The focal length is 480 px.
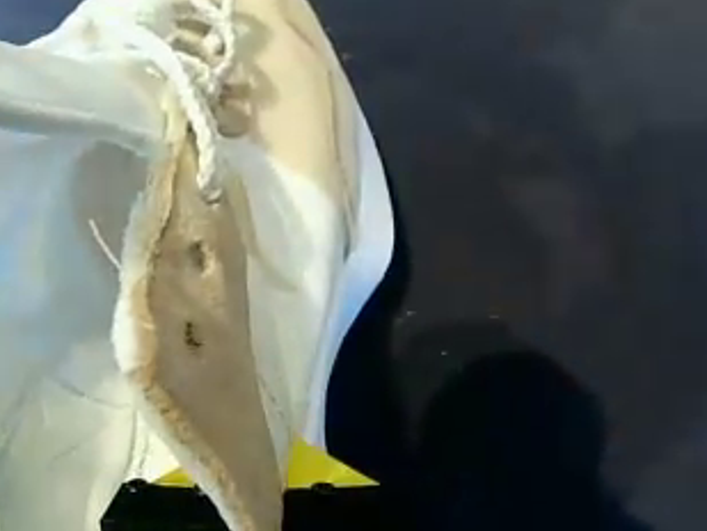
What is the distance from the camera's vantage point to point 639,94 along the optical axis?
0.19 m

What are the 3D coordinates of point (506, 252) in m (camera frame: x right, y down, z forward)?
(0.062, -0.005, 0.187)

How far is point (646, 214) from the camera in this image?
0.583ft

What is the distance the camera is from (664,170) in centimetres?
18.0

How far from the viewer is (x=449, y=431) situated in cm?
17.4

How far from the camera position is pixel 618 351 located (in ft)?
0.55

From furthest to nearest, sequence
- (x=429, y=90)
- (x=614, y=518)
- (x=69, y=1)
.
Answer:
(x=69, y=1) > (x=429, y=90) > (x=614, y=518)

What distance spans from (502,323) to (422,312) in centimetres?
3.2

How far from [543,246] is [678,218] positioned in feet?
0.22

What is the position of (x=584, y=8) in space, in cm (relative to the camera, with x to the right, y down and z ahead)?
(12.8, -13.1, 20.7)

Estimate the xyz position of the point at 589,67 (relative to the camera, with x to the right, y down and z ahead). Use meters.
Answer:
(0.117, -0.092, 0.199)

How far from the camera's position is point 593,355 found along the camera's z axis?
17.0 centimetres

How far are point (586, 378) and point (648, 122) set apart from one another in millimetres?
118

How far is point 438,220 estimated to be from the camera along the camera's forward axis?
0.20 metres

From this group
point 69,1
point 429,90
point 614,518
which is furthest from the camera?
point 69,1

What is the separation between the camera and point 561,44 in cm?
20.5

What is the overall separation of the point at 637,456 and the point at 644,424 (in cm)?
1.3

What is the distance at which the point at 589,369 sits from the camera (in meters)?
0.17

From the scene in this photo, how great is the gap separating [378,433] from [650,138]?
0.17 metres

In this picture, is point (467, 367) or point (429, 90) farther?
point (429, 90)

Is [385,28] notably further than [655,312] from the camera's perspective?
Yes

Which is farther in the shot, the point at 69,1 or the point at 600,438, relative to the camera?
the point at 69,1

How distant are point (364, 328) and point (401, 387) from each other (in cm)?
2.8
